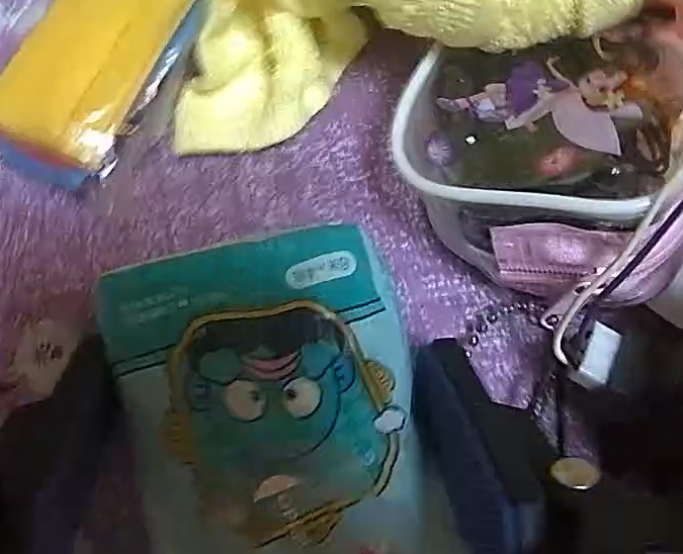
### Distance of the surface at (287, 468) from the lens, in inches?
4.1 in

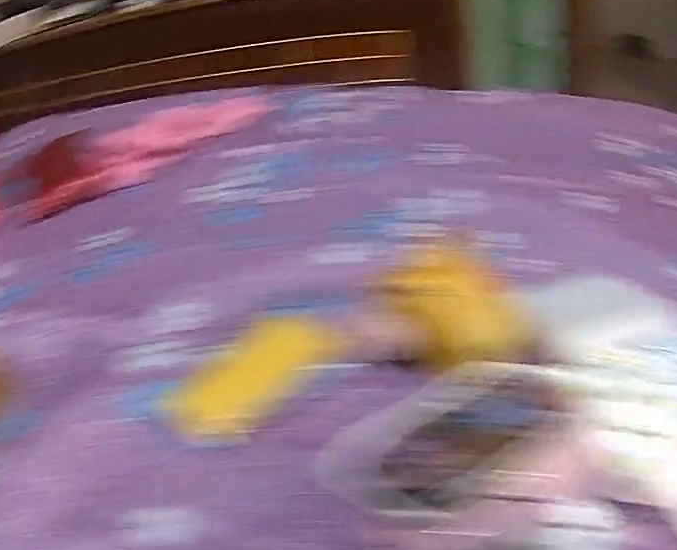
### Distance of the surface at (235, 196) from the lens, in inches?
19.1 in

